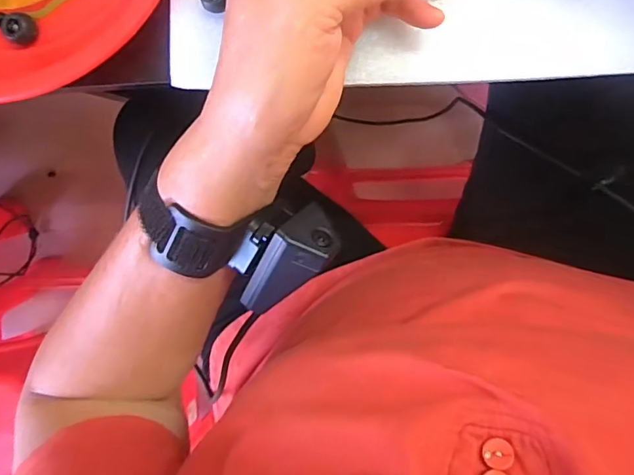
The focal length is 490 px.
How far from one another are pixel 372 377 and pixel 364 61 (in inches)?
6.31

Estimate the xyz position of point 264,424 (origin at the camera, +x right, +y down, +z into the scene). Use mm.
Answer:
(-25, 89, 258)

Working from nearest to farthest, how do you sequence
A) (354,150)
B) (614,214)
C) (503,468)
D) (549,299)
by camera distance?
1. (503,468)
2. (549,299)
3. (614,214)
4. (354,150)

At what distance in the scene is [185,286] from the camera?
10.75 inches

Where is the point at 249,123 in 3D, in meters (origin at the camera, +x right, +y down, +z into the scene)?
(-0.028, -0.049, 0.203)

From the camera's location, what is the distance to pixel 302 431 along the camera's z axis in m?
0.246

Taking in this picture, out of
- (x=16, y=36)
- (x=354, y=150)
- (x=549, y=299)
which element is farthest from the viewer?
(x=354, y=150)

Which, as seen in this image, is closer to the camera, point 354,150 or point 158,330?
point 158,330

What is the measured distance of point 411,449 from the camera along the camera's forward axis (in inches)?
8.93

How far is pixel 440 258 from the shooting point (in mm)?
403

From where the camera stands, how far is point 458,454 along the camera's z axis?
0.226 m

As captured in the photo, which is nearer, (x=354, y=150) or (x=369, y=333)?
(x=369, y=333)

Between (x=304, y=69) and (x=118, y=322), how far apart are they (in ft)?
0.586

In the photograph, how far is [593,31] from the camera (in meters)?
0.241

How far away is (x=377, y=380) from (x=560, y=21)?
0.206 m

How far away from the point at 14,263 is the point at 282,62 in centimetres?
105.0

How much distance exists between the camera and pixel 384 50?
0.825ft

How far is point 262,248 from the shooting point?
261 mm

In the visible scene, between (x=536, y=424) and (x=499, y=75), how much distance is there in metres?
0.168

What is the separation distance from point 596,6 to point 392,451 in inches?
9.37

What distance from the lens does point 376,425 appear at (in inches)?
9.34

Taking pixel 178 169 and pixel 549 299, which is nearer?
pixel 178 169

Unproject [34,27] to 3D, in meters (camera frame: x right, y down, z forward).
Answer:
(-0.165, -0.123, 0.277)
